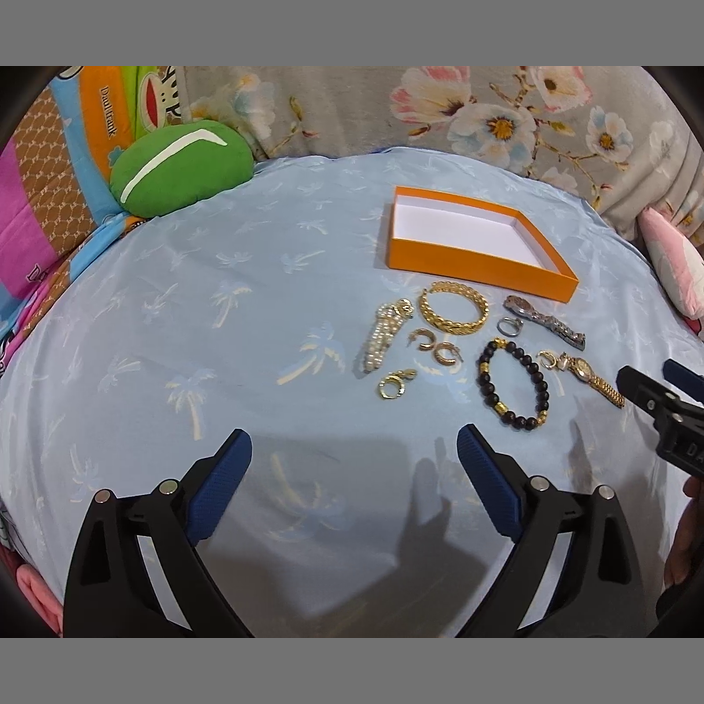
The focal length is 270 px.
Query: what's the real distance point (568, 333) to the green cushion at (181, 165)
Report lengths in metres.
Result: 0.713
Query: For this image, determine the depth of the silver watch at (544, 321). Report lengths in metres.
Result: 0.198
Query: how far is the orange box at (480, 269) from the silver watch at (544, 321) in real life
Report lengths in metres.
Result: 0.078
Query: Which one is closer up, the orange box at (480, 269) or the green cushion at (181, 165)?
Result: orange box
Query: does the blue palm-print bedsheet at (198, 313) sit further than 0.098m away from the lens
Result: Yes
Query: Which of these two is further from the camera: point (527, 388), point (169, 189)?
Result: point (169, 189)
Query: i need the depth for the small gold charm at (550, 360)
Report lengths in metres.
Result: 0.174
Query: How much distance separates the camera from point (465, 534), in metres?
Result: 0.102
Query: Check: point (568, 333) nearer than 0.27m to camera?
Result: Yes
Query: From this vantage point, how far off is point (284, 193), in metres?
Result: 0.415
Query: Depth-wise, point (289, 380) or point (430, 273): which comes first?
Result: point (289, 380)
